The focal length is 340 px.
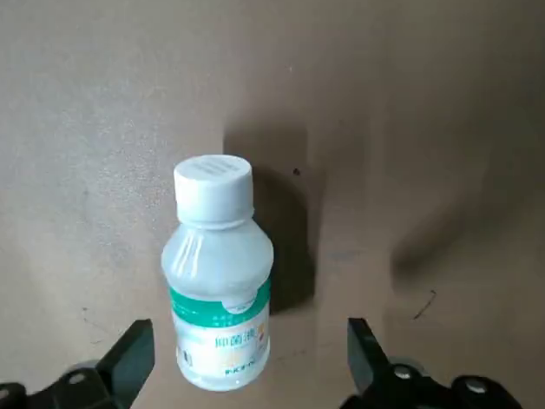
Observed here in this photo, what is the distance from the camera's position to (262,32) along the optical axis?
0.123 metres

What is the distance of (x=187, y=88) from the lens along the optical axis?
0.135 metres

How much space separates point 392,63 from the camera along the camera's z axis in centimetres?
12.3

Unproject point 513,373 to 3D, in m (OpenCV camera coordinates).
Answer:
(0.133, 0.094, 0.185)

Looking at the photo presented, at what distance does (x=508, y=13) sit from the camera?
0.112 m

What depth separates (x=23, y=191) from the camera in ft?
0.547

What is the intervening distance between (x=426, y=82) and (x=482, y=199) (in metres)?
0.057

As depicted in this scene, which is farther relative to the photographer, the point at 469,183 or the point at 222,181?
the point at 469,183

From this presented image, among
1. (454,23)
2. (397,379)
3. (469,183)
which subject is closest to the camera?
(397,379)

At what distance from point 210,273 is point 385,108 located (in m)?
0.092

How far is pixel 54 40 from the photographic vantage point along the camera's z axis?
0.435 ft

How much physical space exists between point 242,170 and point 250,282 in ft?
0.140

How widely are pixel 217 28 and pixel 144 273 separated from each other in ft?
0.420

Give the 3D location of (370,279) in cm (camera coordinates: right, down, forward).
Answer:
(4.9, 3.7, 16.7)

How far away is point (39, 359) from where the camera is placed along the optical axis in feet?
0.748

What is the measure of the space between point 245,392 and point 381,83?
0.201 meters

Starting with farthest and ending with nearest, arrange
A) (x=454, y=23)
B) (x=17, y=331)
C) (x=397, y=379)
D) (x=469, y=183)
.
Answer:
(x=17, y=331)
(x=469, y=183)
(x=454, y=23)
(x=397, y=379)

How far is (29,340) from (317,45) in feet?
0.823

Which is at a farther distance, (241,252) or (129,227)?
(129,227)

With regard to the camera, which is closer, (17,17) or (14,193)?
(17,17)

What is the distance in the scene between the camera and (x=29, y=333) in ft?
0.711

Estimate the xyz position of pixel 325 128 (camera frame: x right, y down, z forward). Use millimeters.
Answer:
(22, -31, 136)

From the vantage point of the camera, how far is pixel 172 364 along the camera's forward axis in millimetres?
215
